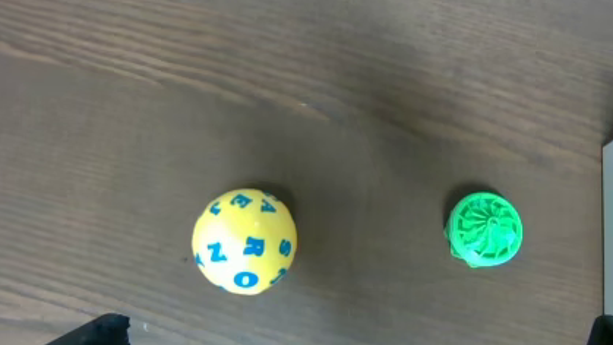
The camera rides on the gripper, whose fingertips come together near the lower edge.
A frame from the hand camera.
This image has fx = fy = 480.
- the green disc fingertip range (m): 0.248
